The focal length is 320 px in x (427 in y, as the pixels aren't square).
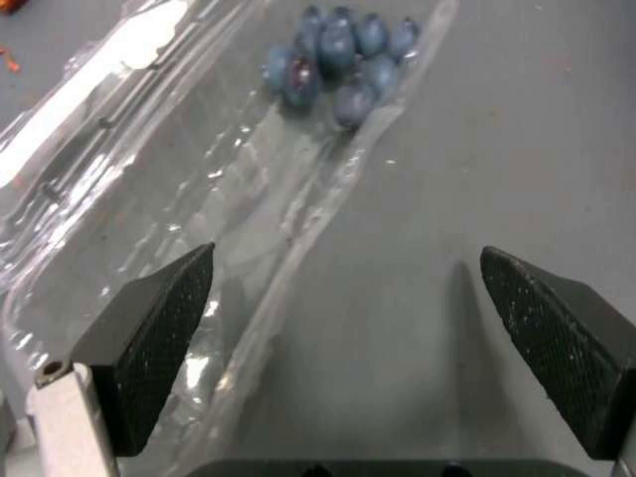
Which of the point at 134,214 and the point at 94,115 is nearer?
the point at 134,214

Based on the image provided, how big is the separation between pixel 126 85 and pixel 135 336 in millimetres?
179

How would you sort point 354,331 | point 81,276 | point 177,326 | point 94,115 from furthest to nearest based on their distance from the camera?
point 94,115 > point 81,276 > point 354,331 > point 177,326

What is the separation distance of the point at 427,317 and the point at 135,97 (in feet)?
0.641

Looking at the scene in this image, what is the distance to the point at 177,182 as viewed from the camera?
0.164 m

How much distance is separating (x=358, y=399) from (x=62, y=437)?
0.269 feet

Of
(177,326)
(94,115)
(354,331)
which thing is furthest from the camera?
(94,115)

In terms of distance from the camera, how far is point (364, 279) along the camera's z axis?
131 millimetres

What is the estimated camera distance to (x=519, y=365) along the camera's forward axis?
0.112m

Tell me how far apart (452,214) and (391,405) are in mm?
68

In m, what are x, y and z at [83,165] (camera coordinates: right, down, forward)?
(-0.131, -0.032, 0.178)

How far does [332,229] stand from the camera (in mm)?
143

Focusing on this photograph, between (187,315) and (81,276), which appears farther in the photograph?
(81,276)

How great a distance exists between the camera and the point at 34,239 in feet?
0.517

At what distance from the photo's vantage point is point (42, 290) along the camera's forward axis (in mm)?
145

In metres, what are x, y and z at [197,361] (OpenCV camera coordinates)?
(-0.047, 0.034, 0.123)

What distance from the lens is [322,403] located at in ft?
0.371

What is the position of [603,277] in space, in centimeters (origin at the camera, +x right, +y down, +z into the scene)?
(10.9, 1.0, 12.2)

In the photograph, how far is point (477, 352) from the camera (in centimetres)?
11.5

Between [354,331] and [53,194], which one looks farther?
[53,194]

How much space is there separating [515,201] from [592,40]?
10.7cm

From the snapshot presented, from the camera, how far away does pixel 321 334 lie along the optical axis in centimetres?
12.3

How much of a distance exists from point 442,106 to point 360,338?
0.106 metres
